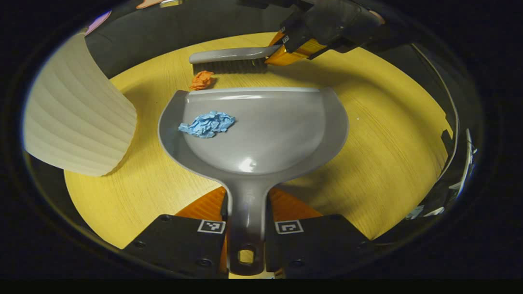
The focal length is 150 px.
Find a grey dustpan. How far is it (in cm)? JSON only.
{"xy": [260, 136], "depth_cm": 18.3}
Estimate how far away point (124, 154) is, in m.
0.180
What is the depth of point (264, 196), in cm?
11.0
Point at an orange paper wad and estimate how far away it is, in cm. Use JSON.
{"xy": [201, 80], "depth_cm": 22.9}
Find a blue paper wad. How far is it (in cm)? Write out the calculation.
Location: (206, 124)
Endpoints: (184, 133), (235, 117)
Size in the image = sqrt((235 - 184)**2 + (133 - 117)**2) = 53 px
Real size ~ 6.9 cm
Distance = focal length * real size / size in the image = 150 * 6.9 / 53 = 19.5 cm
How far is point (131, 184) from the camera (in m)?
0.156
